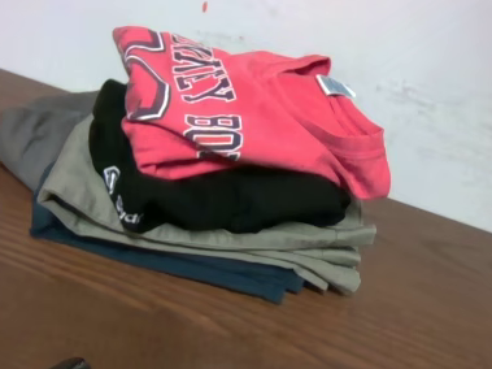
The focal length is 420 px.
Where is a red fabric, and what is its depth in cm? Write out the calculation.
Pixel: (225, 111)
Opposite edges: (126, 100), (375, 125)
Size in pixels = √((375 - 126)² + (125 - 100)²) = 250 px
True size ≈ 21.6 cm
Depth = focal length × true size / size in pixels = 420 × 21.6 / 250 = 36.3 cm
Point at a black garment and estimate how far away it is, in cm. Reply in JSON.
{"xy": [248, 198], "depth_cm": 34.0}
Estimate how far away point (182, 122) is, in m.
0.321
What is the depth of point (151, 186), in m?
0.318
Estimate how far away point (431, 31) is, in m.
0.499
